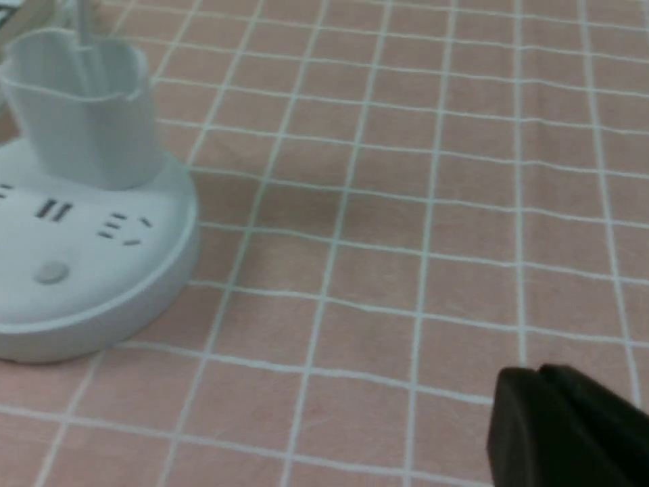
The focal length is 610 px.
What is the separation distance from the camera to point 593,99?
391mm

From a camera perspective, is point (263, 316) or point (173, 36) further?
point (173, 36)

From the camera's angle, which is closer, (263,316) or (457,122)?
(263,316)

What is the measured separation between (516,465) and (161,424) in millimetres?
177

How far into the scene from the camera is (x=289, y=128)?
36.2cm

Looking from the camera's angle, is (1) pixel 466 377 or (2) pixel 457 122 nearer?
(1) pixel 466 377

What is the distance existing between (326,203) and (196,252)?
2.96 inches

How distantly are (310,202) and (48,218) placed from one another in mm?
130

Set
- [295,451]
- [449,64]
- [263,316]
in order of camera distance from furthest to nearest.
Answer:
[449,64] > [263,316] > [295,451]

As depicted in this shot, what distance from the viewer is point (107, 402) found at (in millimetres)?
252

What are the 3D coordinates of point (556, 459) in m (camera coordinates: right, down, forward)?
(0.033, 0.030, 0.088)

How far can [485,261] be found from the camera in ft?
1.015

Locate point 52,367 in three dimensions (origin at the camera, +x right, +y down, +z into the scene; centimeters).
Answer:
(-11.8, 5.4, 26.1)

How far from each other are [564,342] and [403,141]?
0.473ft

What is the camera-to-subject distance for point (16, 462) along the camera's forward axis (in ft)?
0.768

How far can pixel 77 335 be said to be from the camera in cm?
25.3

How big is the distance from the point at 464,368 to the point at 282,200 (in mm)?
127

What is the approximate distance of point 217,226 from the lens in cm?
31.4

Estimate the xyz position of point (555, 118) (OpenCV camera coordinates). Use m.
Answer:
(0.139, -0.076, 0.378)

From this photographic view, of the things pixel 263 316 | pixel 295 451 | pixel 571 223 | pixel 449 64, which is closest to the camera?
pixel 295 451

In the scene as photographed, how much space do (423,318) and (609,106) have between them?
202 mm

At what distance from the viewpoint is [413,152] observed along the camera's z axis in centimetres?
35.5

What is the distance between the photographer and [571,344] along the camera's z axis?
11.12 inches
